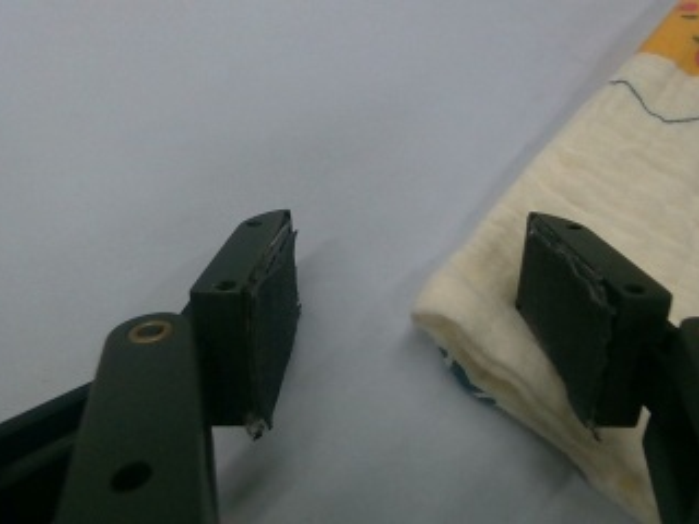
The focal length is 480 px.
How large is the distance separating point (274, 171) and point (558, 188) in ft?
0.24

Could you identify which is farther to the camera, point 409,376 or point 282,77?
point 282,77

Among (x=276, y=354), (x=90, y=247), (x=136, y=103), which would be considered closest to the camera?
(x=276, y=354)

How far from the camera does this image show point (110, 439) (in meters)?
0.06

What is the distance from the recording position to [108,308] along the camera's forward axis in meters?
0.11

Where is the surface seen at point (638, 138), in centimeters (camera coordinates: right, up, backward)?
(8.3, 3.5, -13.0)

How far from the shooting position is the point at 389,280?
112 mm

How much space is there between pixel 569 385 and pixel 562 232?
0.092 feet

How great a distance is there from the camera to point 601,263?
76 millimetres

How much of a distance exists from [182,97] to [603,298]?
0.12 meters

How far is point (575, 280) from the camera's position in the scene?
7.7 cm

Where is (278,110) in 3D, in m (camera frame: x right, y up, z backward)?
(-0.020, 0.043, -0.137)

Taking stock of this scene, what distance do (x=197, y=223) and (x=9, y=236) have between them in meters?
0.04

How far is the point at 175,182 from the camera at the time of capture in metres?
0.12

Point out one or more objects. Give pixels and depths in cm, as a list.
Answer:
- cloth (680, 197): 12.3 cm

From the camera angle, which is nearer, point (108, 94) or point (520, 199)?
point (520, 199)

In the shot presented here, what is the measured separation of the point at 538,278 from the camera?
0.294ft

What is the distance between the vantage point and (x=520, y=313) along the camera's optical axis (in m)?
0.10
